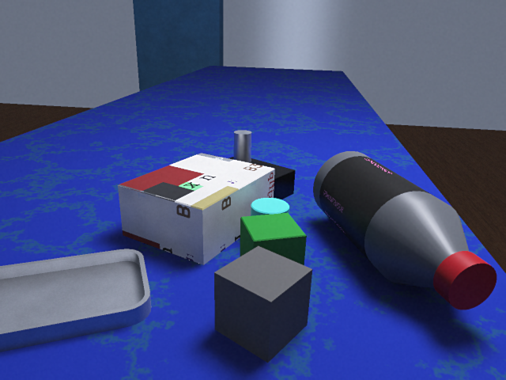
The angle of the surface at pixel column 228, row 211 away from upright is 0°.
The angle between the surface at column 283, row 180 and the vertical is 1°.
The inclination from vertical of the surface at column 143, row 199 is 0°.
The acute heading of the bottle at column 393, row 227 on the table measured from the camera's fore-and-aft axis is 14°.
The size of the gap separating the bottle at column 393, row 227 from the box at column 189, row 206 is 3.5 cm.
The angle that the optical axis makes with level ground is 22°.
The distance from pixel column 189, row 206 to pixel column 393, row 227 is 13.3 cm.
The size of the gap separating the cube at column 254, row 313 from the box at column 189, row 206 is 5.1 cm.
